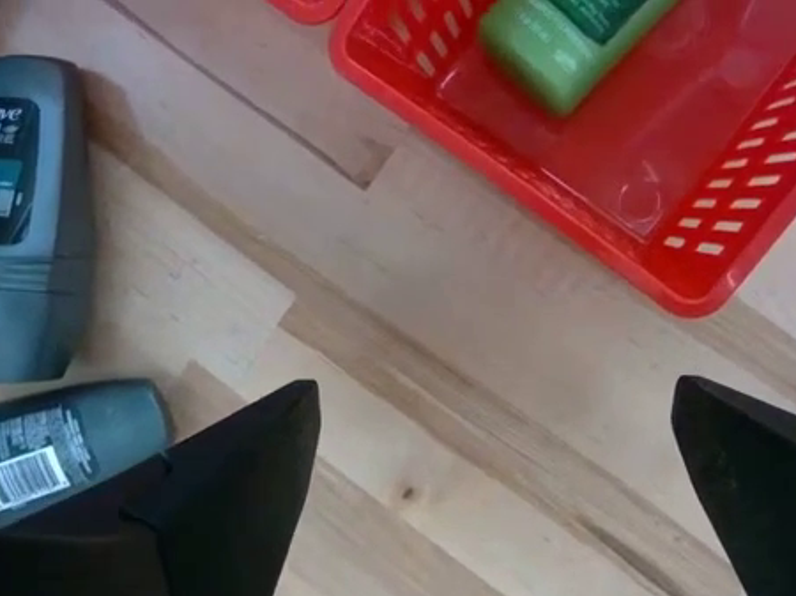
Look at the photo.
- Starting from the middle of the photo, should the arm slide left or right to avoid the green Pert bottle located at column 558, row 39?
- left
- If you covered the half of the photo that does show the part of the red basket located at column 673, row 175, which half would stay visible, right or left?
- left
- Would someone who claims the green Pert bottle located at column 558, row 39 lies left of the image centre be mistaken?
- yes
